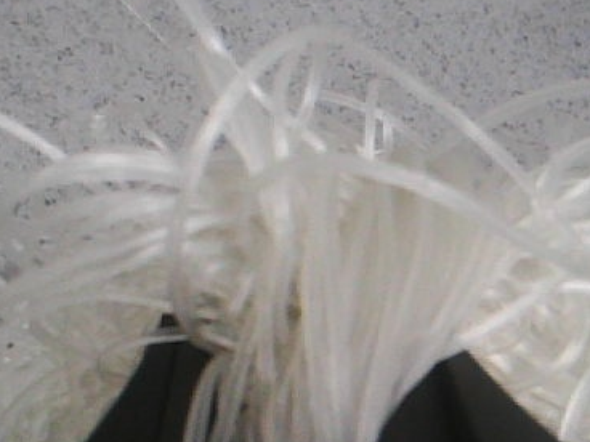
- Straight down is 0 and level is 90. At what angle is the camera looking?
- About 31 degrees
